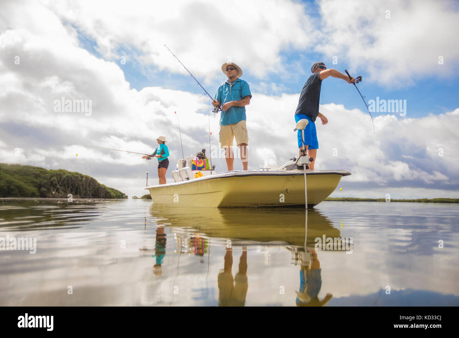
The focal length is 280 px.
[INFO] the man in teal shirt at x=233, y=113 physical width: 0.4 m
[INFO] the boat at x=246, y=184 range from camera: 4.2 m
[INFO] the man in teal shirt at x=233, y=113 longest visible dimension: 1.9 m
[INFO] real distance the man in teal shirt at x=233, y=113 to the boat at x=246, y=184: 1.3 m
